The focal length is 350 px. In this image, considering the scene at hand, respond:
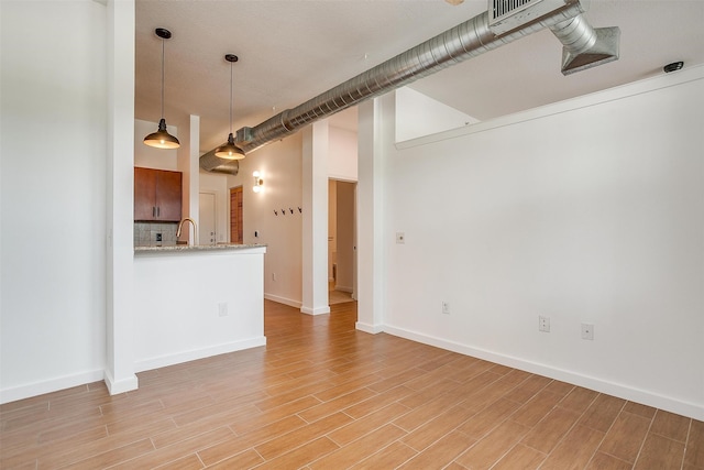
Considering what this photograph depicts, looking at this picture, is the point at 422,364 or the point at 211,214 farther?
the point at 211,214

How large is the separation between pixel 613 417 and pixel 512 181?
6.18 feet

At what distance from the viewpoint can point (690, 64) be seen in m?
3.66

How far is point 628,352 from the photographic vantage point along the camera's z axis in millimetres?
2502

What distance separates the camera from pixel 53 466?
1.77 meters

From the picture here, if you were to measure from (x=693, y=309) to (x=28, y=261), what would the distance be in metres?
4.55

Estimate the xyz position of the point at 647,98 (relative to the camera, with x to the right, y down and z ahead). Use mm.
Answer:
(2051, -947, 2443)

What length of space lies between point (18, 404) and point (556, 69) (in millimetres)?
5593

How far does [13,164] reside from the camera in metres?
2.49

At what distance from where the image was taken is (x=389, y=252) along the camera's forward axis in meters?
4.22

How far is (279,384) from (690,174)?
320cm

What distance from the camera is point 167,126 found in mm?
5727

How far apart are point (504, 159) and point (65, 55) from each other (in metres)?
3.65

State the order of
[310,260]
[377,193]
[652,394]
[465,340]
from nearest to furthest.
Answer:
1. [652,394]
2. [465,340]
3. [377,193]
4. [310,260]

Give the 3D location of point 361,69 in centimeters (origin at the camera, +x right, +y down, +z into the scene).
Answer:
(10, -182, 387)

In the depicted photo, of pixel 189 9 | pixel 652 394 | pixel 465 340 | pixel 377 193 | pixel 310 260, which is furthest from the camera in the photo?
pixel 310 260

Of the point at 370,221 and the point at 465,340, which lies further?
the point at 370,221

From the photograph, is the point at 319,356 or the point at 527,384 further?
the point at 319,356

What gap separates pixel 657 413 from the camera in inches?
90.3

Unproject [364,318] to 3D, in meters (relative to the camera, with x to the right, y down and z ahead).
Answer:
(0.16, 1.03, 4.33)

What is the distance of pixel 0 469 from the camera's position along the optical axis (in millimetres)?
1741

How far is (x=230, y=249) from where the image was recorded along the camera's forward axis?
3.46 meters

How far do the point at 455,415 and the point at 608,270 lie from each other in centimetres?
156
